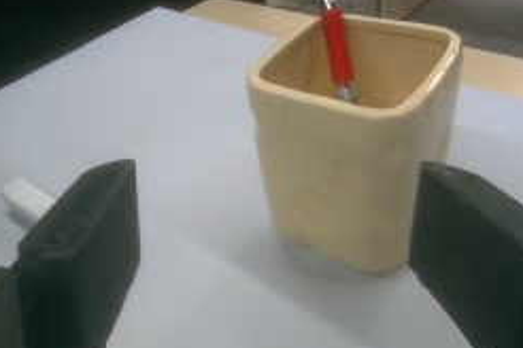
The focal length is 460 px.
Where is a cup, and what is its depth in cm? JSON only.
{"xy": [358, 160], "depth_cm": 19.9}
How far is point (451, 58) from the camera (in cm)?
20.1
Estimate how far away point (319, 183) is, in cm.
22.4
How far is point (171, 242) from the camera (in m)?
0.297
